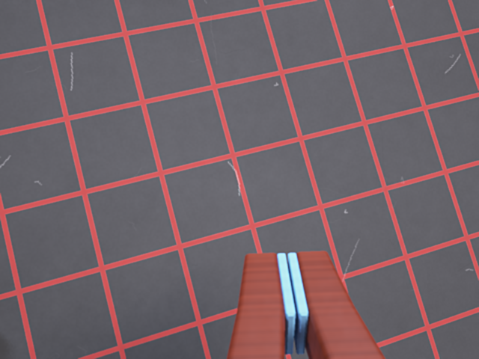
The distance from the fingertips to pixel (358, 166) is 61 millimetres.
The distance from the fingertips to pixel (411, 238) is 66 millimetres.
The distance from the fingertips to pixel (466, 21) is 129 millimetres.
